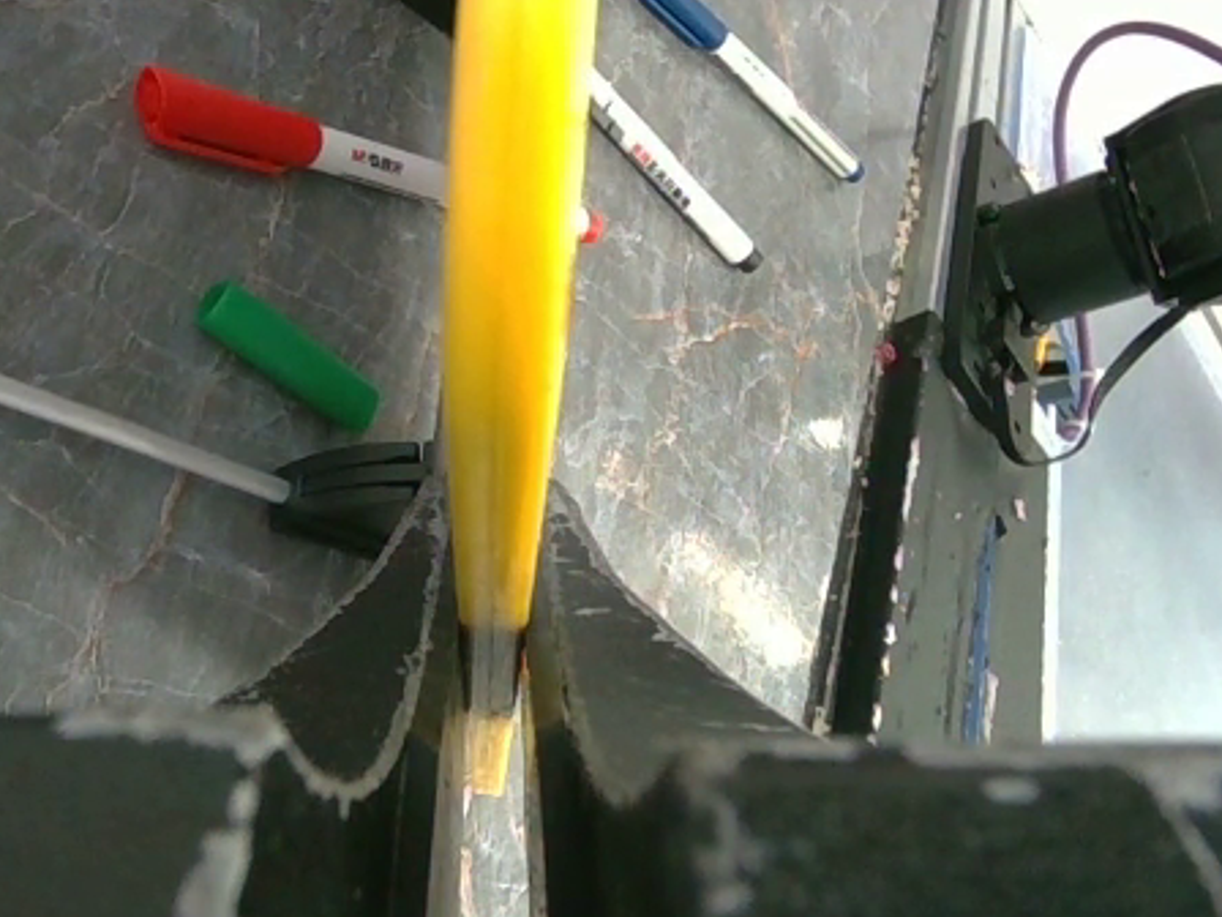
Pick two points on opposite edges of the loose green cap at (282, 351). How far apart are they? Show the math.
Actual size ≈ 4.6 cm
Opposite edges: (204, 294), (373, 419)
Size in the image = √((373 − 204)² + (419 − 294)²) = 210 px
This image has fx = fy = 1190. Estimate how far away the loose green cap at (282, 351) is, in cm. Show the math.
Depth = focal length × actual size / size in the image = 1190 × 4.6 / 210 = 26.1 cm
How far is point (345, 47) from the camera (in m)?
0.292
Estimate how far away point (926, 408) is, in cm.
47.8
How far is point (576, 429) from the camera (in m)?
0.316
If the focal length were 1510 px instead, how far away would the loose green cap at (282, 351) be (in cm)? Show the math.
Depth = focal length × actual size / size in the image = 1510 × 4.6 / 210 = 33.1 cm
